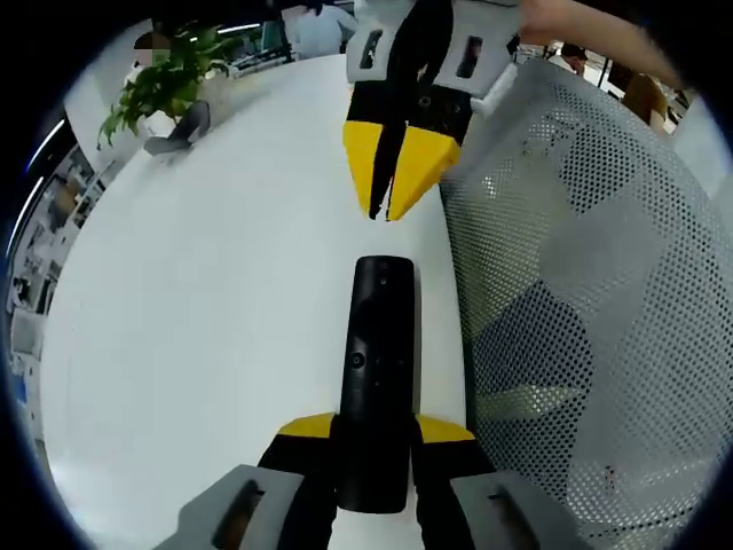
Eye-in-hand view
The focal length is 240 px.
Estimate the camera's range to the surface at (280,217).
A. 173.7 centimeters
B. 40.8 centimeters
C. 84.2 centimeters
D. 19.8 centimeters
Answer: D
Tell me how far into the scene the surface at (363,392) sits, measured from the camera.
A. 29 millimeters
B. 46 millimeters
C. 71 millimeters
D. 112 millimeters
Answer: D
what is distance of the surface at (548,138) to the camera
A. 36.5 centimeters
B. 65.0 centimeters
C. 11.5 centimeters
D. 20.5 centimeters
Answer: C
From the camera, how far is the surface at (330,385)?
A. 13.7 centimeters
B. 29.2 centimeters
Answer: A
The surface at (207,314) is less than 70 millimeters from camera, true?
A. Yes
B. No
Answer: B
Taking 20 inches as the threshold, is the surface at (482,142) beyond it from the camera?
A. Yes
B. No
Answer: B
